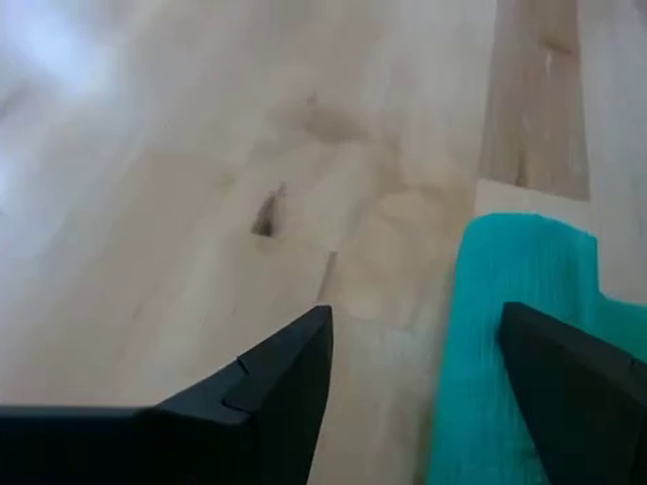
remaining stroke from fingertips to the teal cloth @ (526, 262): 1.6 cm
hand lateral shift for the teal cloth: 3.3 cm to the right
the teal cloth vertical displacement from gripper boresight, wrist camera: 1.0 cm up
